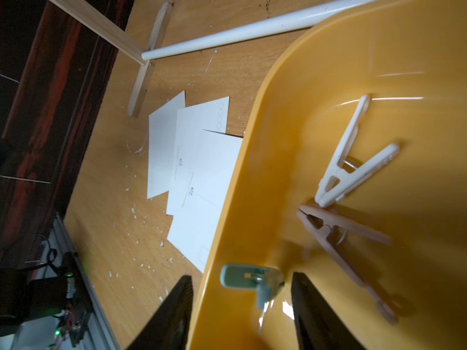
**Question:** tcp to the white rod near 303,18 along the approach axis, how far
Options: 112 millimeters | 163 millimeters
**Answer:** 163 millimeters

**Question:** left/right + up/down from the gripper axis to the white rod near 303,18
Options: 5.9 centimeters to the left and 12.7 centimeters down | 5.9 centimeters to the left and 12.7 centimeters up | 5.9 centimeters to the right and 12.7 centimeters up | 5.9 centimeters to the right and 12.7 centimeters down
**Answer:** 5.9 centimeters to the right and 12.7 centimeters up

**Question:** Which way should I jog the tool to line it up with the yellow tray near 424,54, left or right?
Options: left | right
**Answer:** right

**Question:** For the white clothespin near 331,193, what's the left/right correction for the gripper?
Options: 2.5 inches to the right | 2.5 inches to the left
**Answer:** 2.5 inches to the right

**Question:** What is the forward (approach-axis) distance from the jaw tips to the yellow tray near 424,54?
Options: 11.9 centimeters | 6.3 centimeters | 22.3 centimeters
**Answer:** 6.3 centimeters

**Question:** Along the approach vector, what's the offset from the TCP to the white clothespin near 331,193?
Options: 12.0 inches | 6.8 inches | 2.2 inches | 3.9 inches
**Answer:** 2.2 inches

